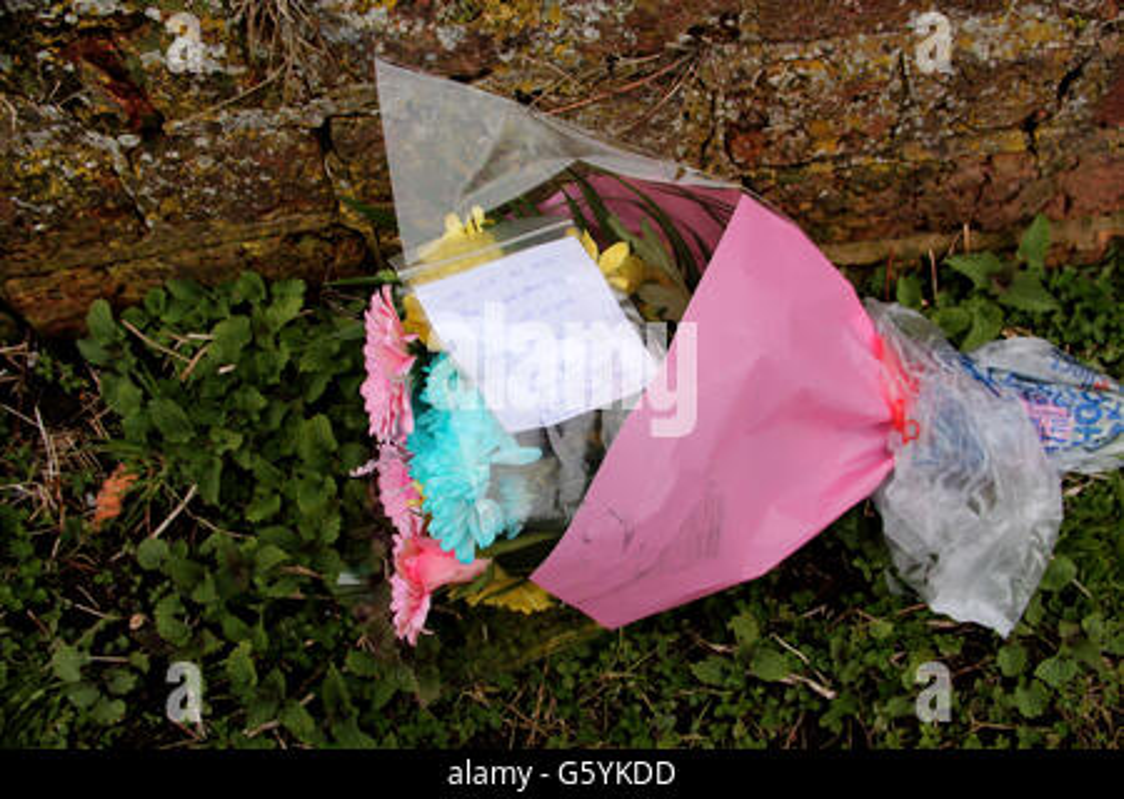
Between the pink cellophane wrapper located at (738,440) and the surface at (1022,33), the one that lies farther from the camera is the surface at (1022,33).
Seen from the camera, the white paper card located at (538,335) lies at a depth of 69.2cm.
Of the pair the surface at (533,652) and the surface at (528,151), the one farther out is the surface at (533,652).
